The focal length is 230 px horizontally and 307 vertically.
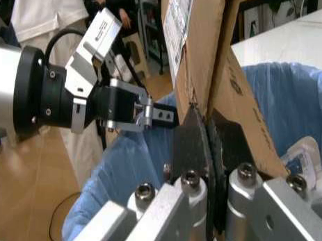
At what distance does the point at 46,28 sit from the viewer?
0.89 metres

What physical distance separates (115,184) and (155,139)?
6.1 cm

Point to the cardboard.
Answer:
(208, 31)

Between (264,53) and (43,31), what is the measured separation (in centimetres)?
79.8

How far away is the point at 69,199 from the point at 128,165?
4.908 feet

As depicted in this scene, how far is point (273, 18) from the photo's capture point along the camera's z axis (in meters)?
2.46

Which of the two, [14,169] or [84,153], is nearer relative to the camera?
[84,153]

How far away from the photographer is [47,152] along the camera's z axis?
6.969ft

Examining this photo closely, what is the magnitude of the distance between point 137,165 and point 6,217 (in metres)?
1.76

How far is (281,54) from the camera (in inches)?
19.69

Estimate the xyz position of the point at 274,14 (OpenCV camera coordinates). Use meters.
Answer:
(1.281, -0.895, 2.426)

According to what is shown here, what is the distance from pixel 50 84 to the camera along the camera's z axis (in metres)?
0.24

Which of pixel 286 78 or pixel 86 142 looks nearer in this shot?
pixel 286 78

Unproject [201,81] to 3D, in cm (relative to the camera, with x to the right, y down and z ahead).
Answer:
(2.3, -1.7, 12.5)

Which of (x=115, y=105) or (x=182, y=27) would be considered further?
(x=115, y=105)

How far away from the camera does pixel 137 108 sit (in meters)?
0.25

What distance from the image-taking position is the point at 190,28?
0.14 meters

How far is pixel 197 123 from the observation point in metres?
0.12
